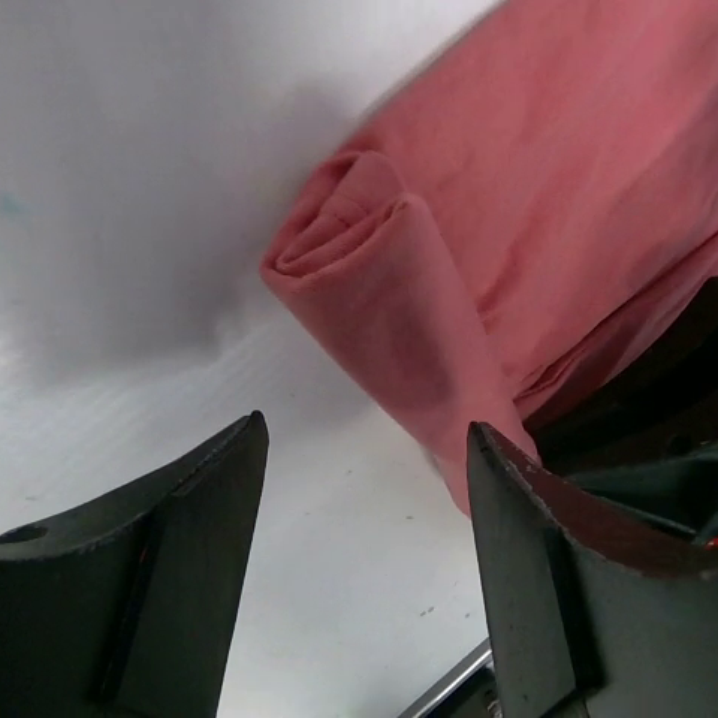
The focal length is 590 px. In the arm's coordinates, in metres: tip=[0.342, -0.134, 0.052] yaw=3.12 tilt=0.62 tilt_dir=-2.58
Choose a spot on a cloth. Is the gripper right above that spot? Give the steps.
Cloth: at (528, 213)
Going straight down, the gripper lands at: (296, 353)
Error right in the picture ≈ 0.079 m
Error up in the picture ≈ 0.035 m
Picture right, in the arm's axes = (cos(yaw), sin(yaw)) = (cos(3.12), sin(3.12)) = (-1.000, 0.022)
Picture up, in the arm's axes = (-sin(yaw), cos(yaw)) = (-0.022, -1.000)
Move = error right × picture right + error up × picture up = 0.079 × (-1.000, 0.022) + 0.035 × (-0.022, -1.000) = (-0.080, -0.033) m
New position = tip + move = (0.342, -0.134) + (-0.080, -0.033) = (0.262, -0.167) m
Distance to move = √((-0.080)² + (-0.033)²) = 0.087 m
Lined up (within 0.02 m)? 0.087 ≥ 0.02, so no
